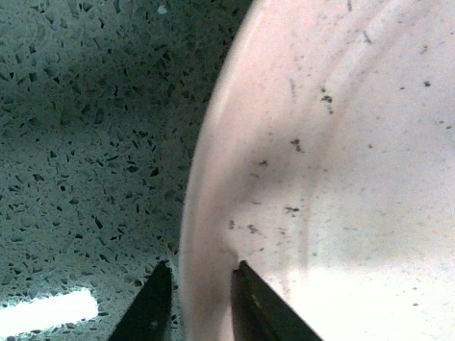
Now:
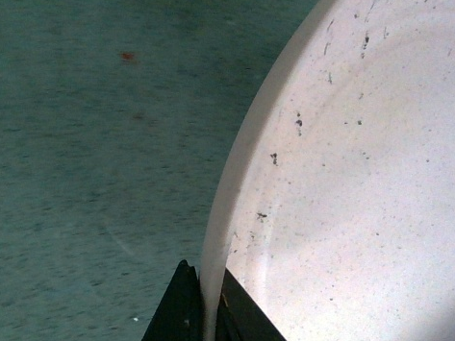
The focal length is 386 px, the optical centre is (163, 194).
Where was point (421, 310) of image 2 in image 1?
out of view
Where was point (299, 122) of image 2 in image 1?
moved
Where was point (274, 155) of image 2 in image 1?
moved
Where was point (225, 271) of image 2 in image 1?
on the gripper
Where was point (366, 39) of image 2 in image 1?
moved
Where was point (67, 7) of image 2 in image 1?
out of view
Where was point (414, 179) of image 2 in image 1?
out of view
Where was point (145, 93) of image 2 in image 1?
out of view
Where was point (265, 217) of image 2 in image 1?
moved
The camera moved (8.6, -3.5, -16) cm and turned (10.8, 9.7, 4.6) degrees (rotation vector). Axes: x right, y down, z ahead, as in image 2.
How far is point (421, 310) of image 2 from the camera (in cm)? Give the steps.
Same point in image 1: out of view, so can't triangulate
Depth ≈ 15.1 cm
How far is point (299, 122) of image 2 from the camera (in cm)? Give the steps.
Same point in image 1: it moved, so can't triangulate
Depth ≈ 10.7 cm
